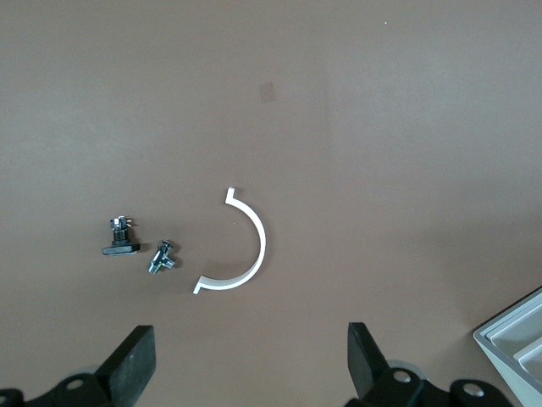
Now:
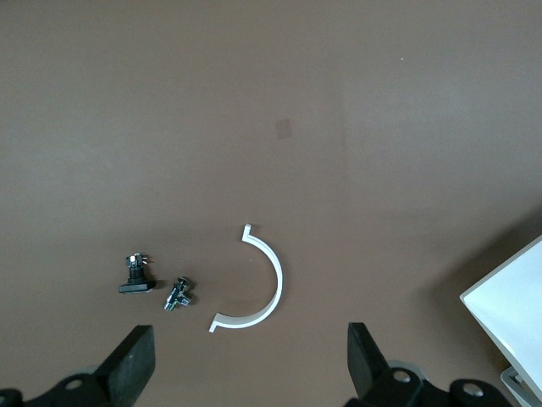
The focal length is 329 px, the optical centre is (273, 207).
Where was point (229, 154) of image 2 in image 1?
[213, 117]
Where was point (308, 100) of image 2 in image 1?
[292, 63]
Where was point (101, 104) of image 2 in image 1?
[82, 64]
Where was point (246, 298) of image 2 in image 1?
[229, 261]
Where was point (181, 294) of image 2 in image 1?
[165, 257]
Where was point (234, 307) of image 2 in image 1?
[218, 269]
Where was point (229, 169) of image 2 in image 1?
[212, 132]
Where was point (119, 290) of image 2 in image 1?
[104, 252]
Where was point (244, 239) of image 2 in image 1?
[227, 202]
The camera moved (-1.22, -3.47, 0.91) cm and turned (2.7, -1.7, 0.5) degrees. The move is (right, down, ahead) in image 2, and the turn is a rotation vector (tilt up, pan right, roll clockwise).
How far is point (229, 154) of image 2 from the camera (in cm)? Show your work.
Match in image 1: (213, 117)
Lens distortion: small
Corrected for the turn = (213, 117) rotated by (-2.7, 1.7, -0.5) degrees = (223, 134)
Shift in y = 134 - 154 = -20 px
Pixels from centre = 134 - 207 = -73 px
Depth = (focal length * move down - pixels from centre * move ahead) / shift = (329 * (-3.47) - (-73) * 0.91) / (-20) = (-1141.63 - (-66.43)) / (-20) = -1075.2 / (-20) = 53.8 cm
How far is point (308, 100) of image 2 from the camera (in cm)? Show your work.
Match in image 1: (292, 63)
Lens distortion: small
Corrected for the turn = (292, 63) rotated by (-2.7, 1.7, -0.5) degrees = (300, 81)
Shift in y = 81 - 100 = -19 px
Pixels from centre = 81 - 207 = -126 px
Depth = (focal length * move down - pixels from centre * move ahead) / shift = (329 * (-3.47) - (-126) * 0.91) / (-19) = (-1141.63 - (-114.66)) / (-19) = -1026.97 / (-19) = 54.1 cm
